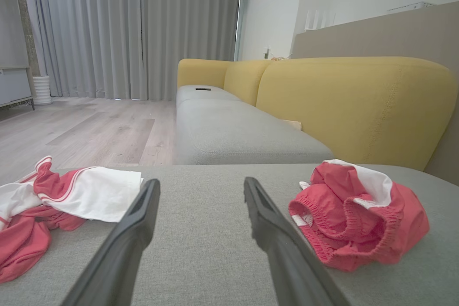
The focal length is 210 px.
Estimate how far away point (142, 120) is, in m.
2.381
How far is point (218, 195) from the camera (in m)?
0.378
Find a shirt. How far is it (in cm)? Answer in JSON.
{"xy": [30, 209], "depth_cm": 26.6}
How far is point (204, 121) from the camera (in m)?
0.972
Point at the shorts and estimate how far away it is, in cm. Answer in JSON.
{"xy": [358, 215], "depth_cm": 24.2}
